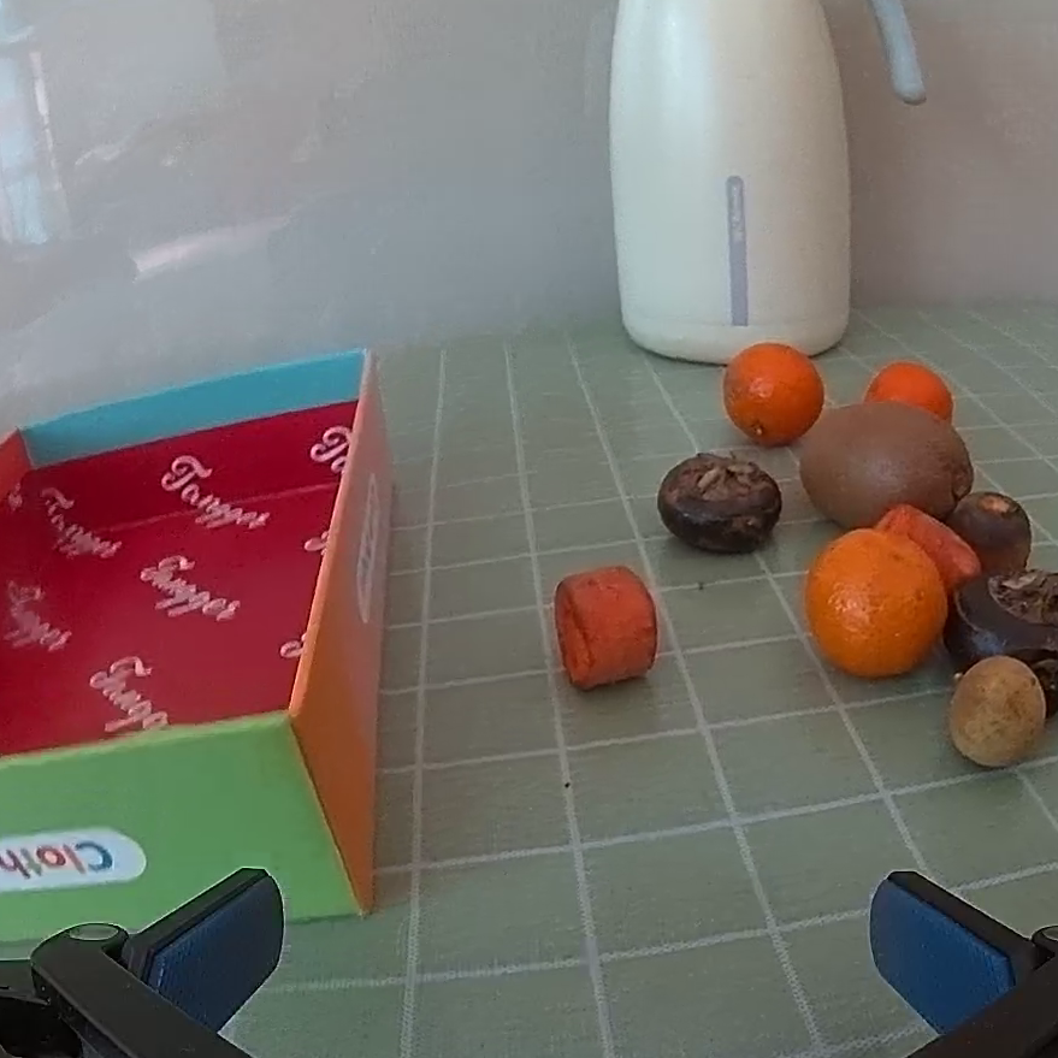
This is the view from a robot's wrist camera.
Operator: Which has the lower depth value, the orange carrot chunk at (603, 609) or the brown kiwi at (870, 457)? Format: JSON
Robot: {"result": "orange carrot chunk"}
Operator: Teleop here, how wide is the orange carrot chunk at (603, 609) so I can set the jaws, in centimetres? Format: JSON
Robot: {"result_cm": 2.7}
